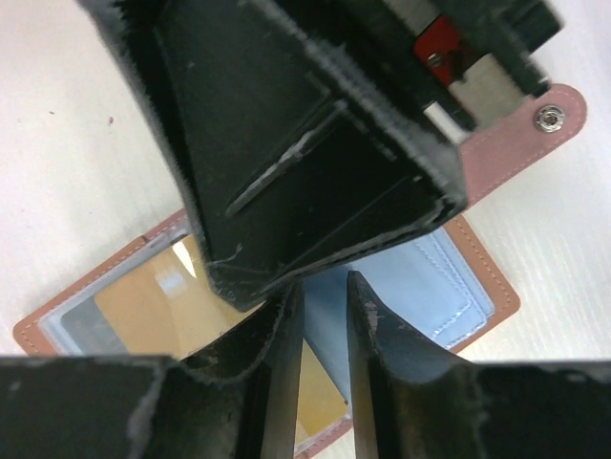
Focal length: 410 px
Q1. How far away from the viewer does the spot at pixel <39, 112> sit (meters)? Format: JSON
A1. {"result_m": 0.157}

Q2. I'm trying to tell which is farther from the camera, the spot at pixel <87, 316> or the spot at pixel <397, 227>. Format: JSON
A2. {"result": "spot at pixel <87, 316>"}

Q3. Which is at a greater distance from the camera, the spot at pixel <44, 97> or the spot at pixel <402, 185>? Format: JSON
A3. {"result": "spot at pixel <44, 97>"}

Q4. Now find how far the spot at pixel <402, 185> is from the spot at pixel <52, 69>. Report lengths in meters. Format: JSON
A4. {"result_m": 0.149}

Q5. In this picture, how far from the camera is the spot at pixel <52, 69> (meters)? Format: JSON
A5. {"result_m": 0.156}

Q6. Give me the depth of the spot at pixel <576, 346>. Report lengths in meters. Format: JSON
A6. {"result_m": 0.159}

